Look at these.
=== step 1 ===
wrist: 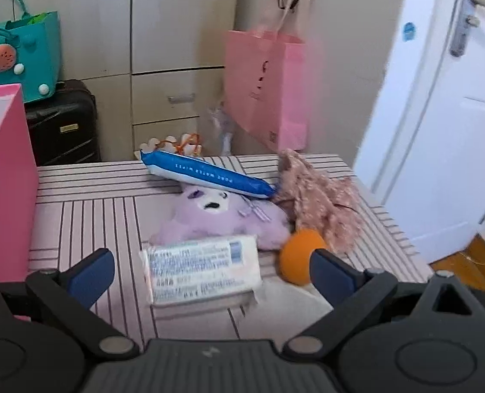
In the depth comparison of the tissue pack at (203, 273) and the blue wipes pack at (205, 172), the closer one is the tissue pack.
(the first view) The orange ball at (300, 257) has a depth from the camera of 0.246 m.
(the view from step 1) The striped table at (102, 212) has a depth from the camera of 0.281 m.
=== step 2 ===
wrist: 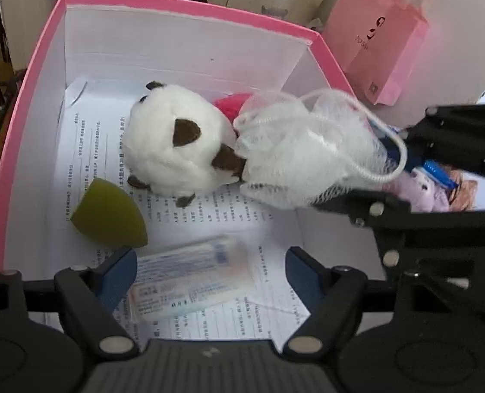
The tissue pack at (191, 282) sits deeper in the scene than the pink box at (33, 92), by 0.088 m.
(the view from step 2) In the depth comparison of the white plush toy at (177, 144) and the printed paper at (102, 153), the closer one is the white plush toy.
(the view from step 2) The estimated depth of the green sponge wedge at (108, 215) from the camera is 0.189 m.
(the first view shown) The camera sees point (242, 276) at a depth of 0.229 m.
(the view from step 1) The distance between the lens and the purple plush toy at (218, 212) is 0.256 m.
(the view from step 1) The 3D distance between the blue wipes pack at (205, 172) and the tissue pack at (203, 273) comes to 0.094 m.
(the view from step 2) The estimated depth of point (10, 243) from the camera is 0.108 m.
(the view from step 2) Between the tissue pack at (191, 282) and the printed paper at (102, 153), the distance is 0.123 m.
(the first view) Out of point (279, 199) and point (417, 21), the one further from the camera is point (417, 21).
